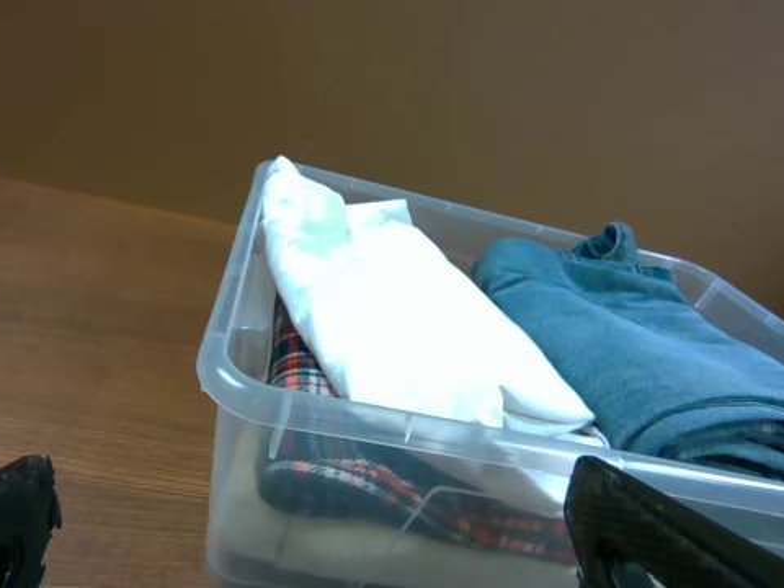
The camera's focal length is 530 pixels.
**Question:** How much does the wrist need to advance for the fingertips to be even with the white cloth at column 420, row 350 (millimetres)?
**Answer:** about 141 millimetres

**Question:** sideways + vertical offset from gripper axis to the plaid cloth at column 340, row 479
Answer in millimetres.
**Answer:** 10 millimetres to the right, 75 millimetres down

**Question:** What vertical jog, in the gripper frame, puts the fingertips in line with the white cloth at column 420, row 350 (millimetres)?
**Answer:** 60 millimetres down

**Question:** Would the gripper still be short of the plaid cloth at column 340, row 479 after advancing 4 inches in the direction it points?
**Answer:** no

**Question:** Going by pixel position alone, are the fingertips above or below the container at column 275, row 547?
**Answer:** above

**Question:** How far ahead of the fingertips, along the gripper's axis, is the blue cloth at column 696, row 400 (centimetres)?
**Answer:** about 13.3 centimetres

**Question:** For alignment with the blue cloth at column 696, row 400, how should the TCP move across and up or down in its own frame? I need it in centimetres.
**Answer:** 18.2 centimetres to the right, 8.4 centimetres down

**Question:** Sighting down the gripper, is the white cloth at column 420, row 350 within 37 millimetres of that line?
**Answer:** no

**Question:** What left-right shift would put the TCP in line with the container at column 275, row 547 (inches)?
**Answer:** 0.7 inches to the left

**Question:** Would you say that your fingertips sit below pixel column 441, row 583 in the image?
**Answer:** no

